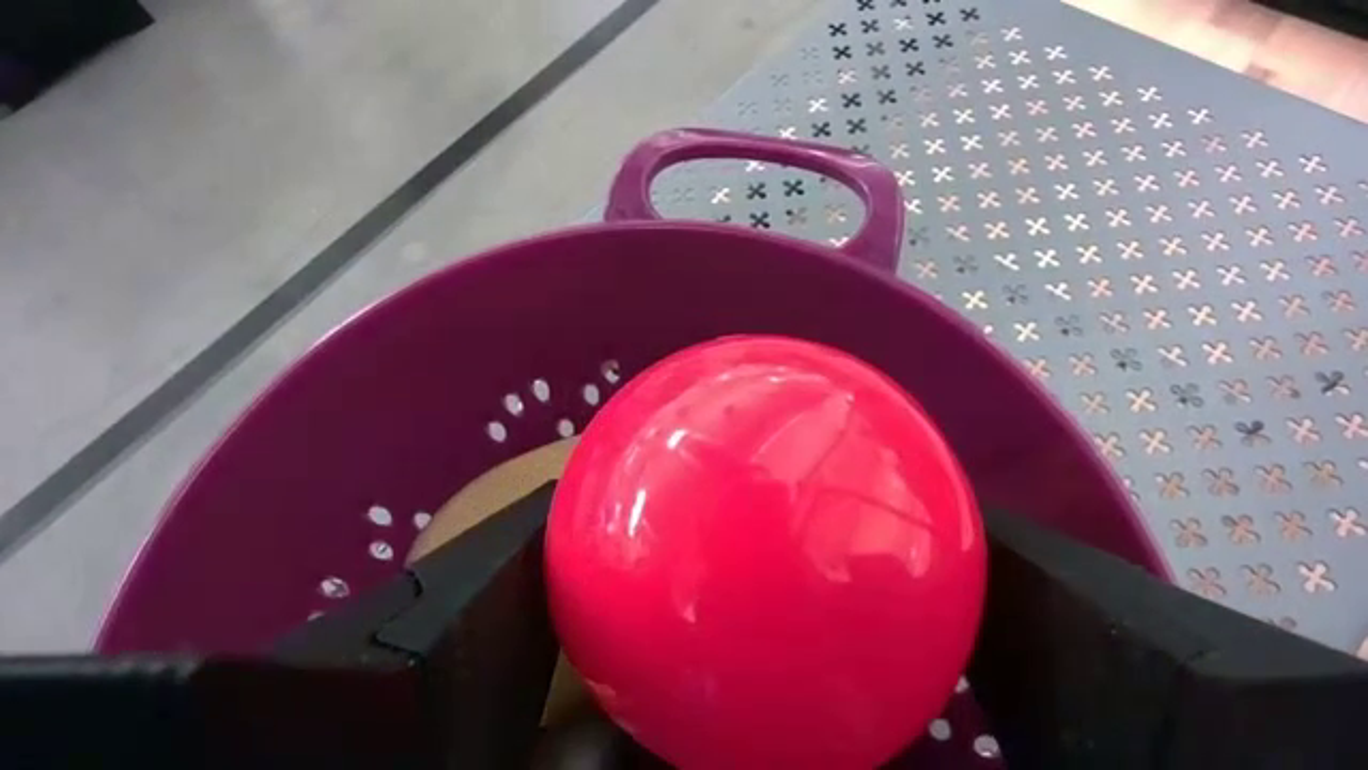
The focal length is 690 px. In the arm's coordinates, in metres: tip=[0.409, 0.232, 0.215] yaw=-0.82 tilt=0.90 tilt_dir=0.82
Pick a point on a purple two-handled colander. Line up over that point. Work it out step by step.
Purple two-handled colander: pixel (323, 471)
Where the gripper would land: (754, 512)
Offset right in the image ≈ -0.078 m
Offset up in the image ≈ 0.012 m
Image right, in the arm's axes = (cos(yaw), sin(yaw)) = (cos(-0.82), sin(-0.82)) = (0.682, -0.731)
Image up, in the arm's axes = (-sin(yaw), cos(yaw)) = (0.731, 0.682)
Move = offset right × image right + offset up × image up = -0.078 × (0.682, -0.731) + 0.012 × (0.731, 0.682) = (-0.044, 0.065) m
New position = tip + move = (0.409, 0.232) + (-0.044, 0.065) = (0.365, 0.297) m
Distance to move = √((-0.044)² + 0.065²) = 0.078 m
Already lined up (within 0.02 m)? 0.078 ≥ 0.02, so no
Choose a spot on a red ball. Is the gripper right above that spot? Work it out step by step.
Red ball: pixel (759, 535)
Where the gripper would land: (754, 512)
Offset right in the image ≈ 0.000 m
Offset up in the image ≈ -0.018 m
Image right, in the arm's axes = (cos(yaw), sin(yaw)) = (cos(-0.82), sin(-0.82)) = (0.682, -0.731)
Image up, in the arm's axes = (-sin(yaw), cos(yaw)) = (0.731, 0.682)
Move = offset right × image right + offset up × image up = 0.000 × (0.682, -0.731) + (-0.018) × (0.731, 0.682) = (-0.013, -0.012) m
New position = tip + move = (0.409, 0.232) + (-0.013, -0.012) = (0.396, 0.220) m
Distance to move = √((-0.013)² + (-0.012)²) = 0.018 m
Lined up (within 0.02 m)? 0.018 < 0.02, so yes
